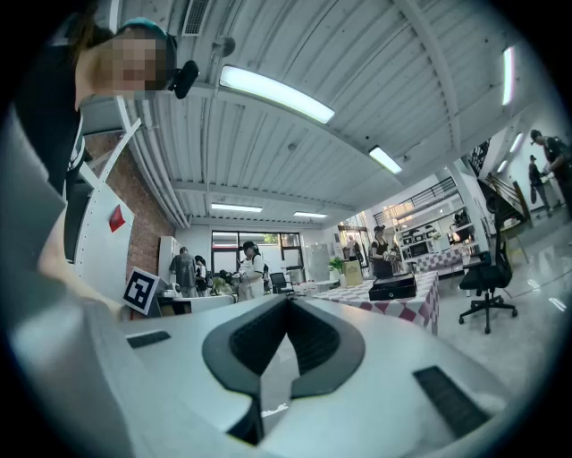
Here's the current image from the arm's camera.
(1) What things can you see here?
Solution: People, gripper jaws, a table with a checkered cloth, a black office chair, a black-and-white square marker, ceiling lights, a plant and a brick wall.
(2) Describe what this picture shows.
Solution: A fisheye view from a gripper shows a bright, open workshop-like room with several people, a table with a checkered cloth, an office chair and a white ribbed ceiling with long lights.
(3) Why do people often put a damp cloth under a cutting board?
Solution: It keeps the board from sliding around while they chop.
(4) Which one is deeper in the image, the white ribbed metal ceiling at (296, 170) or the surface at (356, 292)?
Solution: white ribbed metal ceiling at (296, 170)
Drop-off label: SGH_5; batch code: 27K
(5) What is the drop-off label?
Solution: The drop-off label is SGH_5.
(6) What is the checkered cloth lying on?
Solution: A long table.
